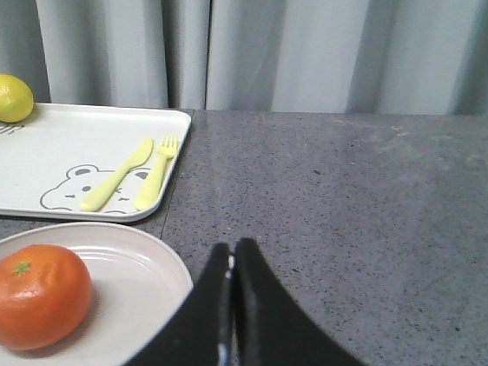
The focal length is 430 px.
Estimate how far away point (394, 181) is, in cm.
50.7
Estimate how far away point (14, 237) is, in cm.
36.1
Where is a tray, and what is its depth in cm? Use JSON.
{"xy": [34, 166], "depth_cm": 51.0}
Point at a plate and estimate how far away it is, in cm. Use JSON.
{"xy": [141, 281], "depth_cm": 35.0}
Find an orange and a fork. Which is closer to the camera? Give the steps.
Orange: pixel (36, 294), depth: about 27.3 cm
Fork: pixel (167, 150), depth: about 53.9 cm
Depths: 27.3 < 53.9
Closer to the camera: orange
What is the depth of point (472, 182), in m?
0.509
